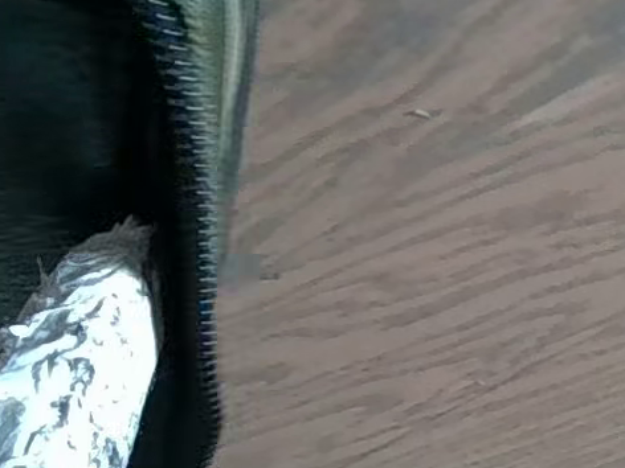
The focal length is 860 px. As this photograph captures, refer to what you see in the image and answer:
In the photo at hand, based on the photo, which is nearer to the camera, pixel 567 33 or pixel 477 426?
pixel 567 33

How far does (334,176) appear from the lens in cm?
33.9

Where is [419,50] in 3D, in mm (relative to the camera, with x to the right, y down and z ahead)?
(39, -66, 313)

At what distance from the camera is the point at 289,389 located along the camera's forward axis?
0.41m

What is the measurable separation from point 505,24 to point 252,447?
237 mm

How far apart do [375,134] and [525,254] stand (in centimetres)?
10.0

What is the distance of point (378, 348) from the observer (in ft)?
1.31

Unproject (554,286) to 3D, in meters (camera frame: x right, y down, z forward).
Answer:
(0.115, 0.025, 0.396)

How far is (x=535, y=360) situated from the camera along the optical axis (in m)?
0.42

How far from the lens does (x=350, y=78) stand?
0.32m

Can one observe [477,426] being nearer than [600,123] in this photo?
No

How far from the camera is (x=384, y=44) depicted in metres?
0.31

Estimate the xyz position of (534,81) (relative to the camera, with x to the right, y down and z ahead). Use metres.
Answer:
(0.086, -0.059, 0.328)

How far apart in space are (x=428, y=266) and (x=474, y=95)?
3.28 inches

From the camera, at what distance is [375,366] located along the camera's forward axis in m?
0.41

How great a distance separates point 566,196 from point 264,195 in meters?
0.13

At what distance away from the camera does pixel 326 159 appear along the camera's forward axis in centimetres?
33.3

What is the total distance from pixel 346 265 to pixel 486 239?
6.3cm

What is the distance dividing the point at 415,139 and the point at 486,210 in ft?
0.17

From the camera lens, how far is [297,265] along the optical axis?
363 millimetres
